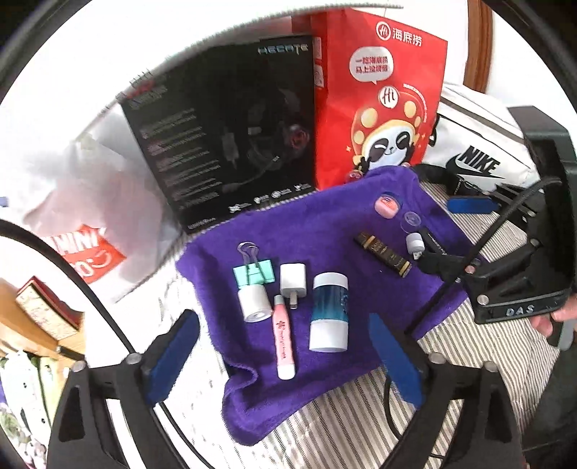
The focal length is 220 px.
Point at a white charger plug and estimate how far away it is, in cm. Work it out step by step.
Pixel: (293, 279)
Edges: (292, 263), (293, 306)
Apparent size = √((293 − 292)² + (306 − 263)²) = 43 px
True size ≈ 4.4 cm
Depth = focal length × true size ÷ apparent size = 220 × 4.4 ÷ 43 = 22.5 cm
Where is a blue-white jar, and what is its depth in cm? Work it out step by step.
Pixel: (329, 312)
Edges: (312, 311), (347, 313)
Apparent size = √((347 − 312)² + (313 − 311)²) = 35 px
True size ≈ 3.3 cm
Depth = focal length × true size ÷ apparent size = 220 × 3.3 ÷ 35 = 20.7 cm
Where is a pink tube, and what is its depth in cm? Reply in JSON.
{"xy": [283, 335], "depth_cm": 20.6}
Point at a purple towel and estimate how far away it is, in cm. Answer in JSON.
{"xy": [324, 224], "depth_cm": 29.2}
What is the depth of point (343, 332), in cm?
18.6
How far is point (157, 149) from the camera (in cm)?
19.2
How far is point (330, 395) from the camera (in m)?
0.182
